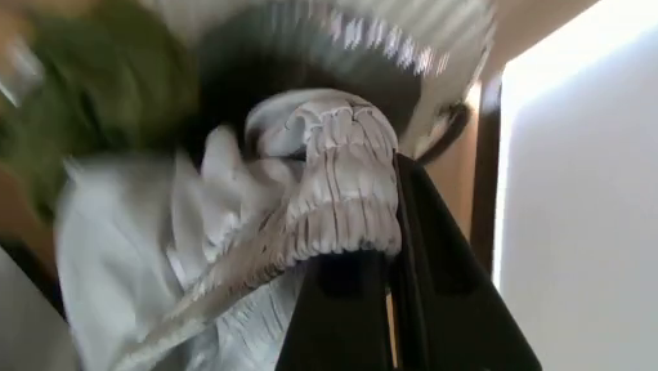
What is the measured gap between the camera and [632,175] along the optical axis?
0.615 meters

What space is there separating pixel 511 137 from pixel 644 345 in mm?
464

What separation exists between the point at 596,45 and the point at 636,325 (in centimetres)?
46.8

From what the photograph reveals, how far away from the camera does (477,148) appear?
98.1cm

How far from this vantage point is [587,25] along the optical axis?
0.723 meters

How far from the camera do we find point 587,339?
0.646m

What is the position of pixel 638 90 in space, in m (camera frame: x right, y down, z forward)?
(0.484, -0.148, 0.625)

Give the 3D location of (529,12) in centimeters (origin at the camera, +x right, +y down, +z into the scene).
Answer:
(39.2, -33.7, 78.9)

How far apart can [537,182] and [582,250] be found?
0.167 metres

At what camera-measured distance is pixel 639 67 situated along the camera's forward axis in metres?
0.627

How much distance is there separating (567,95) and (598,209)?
22.8 centimetres

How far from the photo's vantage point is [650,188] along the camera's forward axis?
1.919 feet

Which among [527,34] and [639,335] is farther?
[527,34]

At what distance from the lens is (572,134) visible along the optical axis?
0.733 metres

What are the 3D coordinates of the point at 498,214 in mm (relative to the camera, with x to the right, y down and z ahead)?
(368, 62, 886)

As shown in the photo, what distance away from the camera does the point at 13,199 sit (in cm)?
69.1

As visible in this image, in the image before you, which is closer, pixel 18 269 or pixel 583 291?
pixel 18 269

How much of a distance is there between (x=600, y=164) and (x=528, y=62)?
11.74 inches

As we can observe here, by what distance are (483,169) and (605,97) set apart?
0.315 metres

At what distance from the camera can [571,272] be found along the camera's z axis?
0.695 meters
